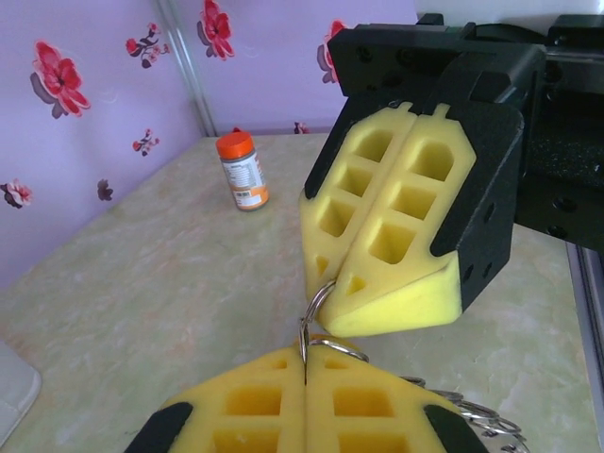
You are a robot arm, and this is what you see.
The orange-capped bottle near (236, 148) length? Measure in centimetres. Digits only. 11.4
